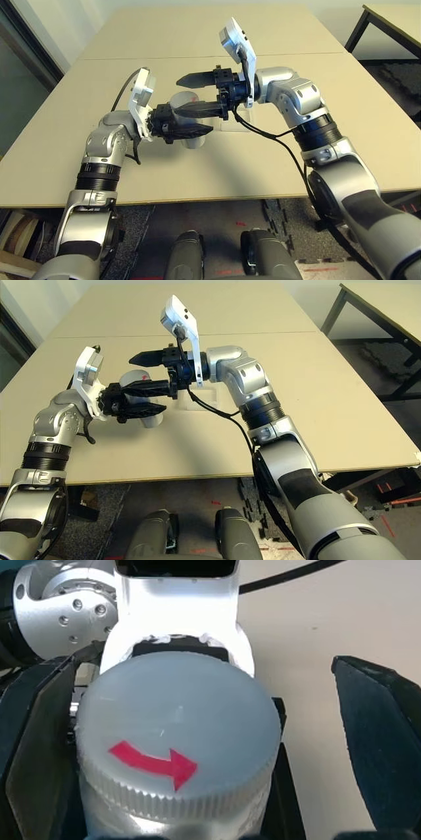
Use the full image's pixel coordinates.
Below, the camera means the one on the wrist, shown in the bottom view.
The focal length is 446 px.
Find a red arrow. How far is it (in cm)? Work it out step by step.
Position in the image: (154, 763)
Endpoints: (119, 742), (190, 777)
Size in pixels = √((190 - 119)² + (777 - 742)²) = 79 px
Real size ≈ 1.9 cm
Distance from the camera = focal length · real size / size in pixels = 446 · 1.9 / 79 = 10.7 cm
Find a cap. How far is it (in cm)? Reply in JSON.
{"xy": [178, 729], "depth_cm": 10.6}
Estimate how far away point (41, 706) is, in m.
0.10
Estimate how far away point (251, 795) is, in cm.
10.0
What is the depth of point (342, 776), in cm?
32.3
